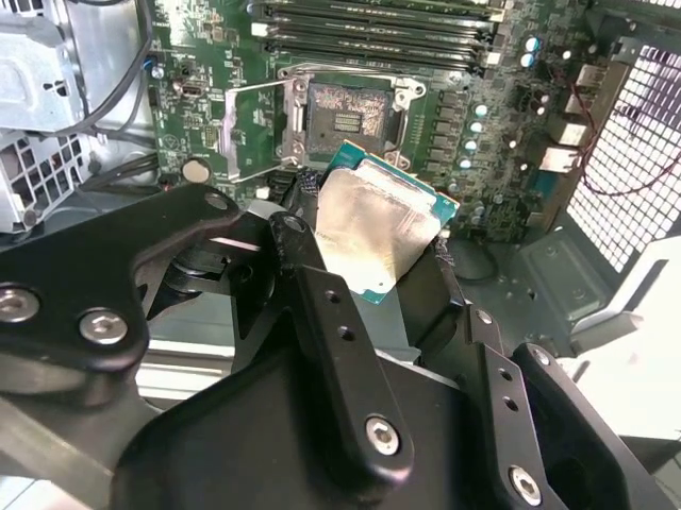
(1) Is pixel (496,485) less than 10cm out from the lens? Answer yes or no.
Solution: yes
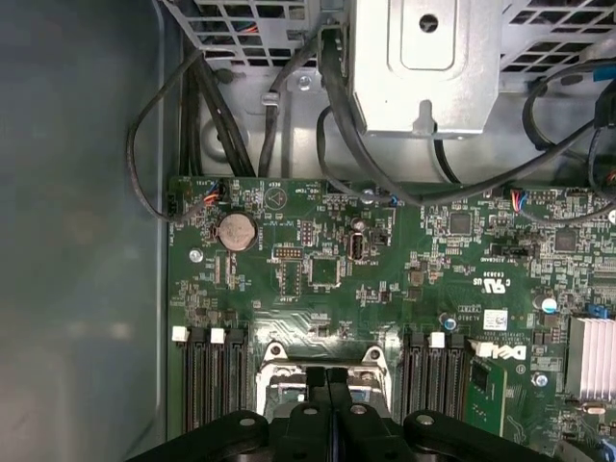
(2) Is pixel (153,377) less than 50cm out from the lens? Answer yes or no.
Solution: yes
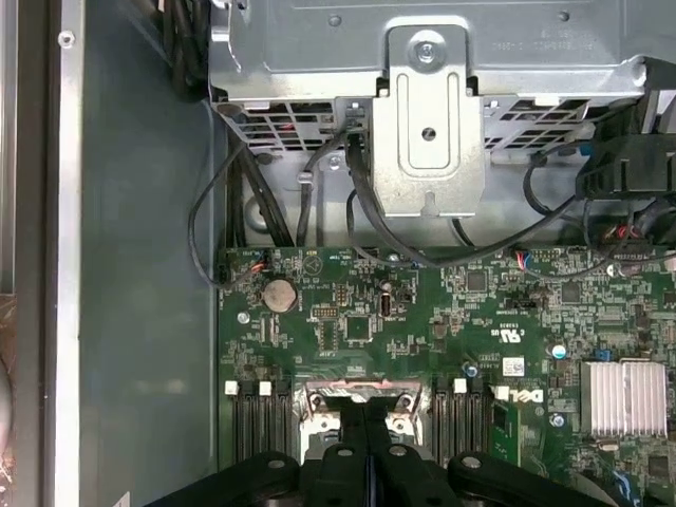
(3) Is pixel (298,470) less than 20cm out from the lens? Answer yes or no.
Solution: yes
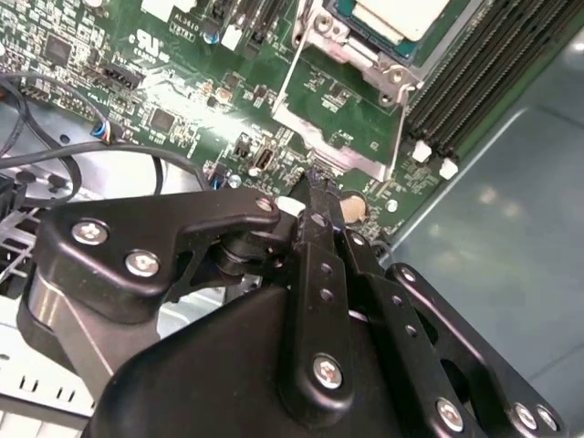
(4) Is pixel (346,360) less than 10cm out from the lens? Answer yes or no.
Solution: yes
